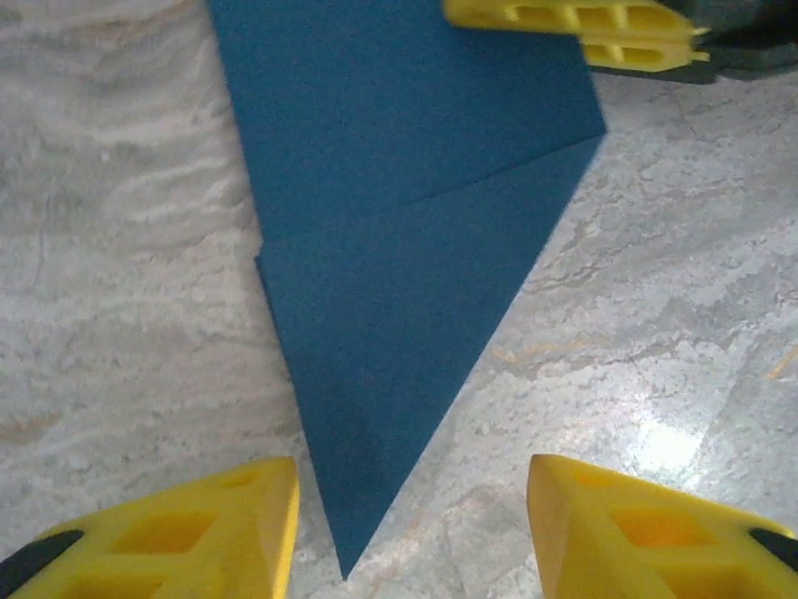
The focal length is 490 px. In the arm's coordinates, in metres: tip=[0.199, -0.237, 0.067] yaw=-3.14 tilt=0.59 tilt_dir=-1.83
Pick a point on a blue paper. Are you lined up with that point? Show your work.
Blue paper: pixel (419, 150)
Going straight down, the gripper lands at: (383, 443)
Error right in the image ≈ 0.008 m
Error up in the image ≈ 0.084 m
Image right, in the arm's axes = (cos(yaw), sin(yaw)) = (cos(-3.14), sin(-3.14)) = (-1.000, -0.002)
Image up, in the arm's axes = (-sin(yaw), cos(yaw)) = (0.002, -1.000)
Move = error right × image right + error up × image up = 0.008 × (-1.000, -0.002) + 0.084 × (0.002, -1.000) = (-0.008, -0.084) m
Target = tip + move = (0.199, -0.237) + (-0.008, -0.084) = (0.191, -0.321) m
Distance to move = √((-0.008)² + (-0.084)²) = 0.084 m
Lined up (within 0.02 m)? 0.084 ≥ 0.02, so no
